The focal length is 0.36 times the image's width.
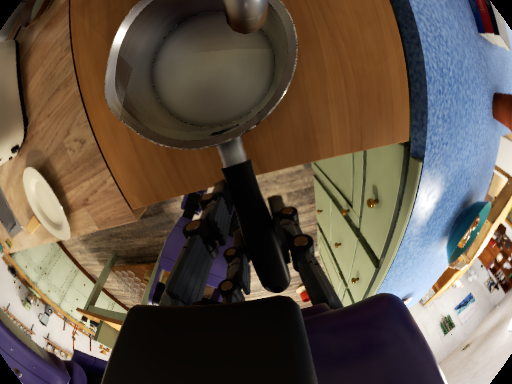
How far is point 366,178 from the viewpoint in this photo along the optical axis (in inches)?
18.49

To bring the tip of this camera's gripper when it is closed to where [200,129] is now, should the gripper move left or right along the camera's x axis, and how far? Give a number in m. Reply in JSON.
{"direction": "left", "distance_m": 0.053}

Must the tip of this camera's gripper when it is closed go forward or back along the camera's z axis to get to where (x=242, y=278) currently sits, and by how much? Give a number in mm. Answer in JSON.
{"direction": "back", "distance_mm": 32}

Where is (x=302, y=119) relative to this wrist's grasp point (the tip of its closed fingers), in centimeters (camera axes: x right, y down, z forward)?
(5.4, -10.9, 4.4)

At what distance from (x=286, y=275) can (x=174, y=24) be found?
270 mm

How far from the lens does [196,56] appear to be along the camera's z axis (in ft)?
0.449

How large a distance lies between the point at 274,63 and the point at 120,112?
0.469 feet

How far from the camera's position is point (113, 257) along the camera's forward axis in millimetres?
1540

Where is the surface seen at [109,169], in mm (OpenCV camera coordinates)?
(-220, -34, 210)

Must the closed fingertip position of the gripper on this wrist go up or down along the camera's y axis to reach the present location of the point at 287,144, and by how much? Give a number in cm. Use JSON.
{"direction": "up", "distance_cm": 8.2}

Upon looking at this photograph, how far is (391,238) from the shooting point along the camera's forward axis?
374 mm

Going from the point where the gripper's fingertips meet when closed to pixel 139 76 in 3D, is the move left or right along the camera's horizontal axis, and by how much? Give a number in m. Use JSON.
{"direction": "left", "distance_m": 0.108}

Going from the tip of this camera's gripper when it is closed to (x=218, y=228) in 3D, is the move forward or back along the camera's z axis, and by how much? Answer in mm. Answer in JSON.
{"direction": "back", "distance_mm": 53}

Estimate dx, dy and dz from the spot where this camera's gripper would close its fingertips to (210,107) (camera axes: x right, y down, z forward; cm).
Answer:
(-4.5, -10.9, 1.2)

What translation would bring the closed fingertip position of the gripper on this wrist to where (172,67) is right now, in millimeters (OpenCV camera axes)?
(-84, -150, -13)

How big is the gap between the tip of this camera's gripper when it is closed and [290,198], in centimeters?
121.3

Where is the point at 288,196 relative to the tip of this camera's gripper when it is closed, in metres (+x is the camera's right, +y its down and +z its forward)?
(0.239, 0.008, 1.175)

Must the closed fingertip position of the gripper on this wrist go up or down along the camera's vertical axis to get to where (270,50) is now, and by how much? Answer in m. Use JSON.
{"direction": "up", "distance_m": 0.161}

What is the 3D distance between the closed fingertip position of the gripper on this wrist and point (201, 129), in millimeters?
100

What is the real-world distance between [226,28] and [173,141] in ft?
0.410
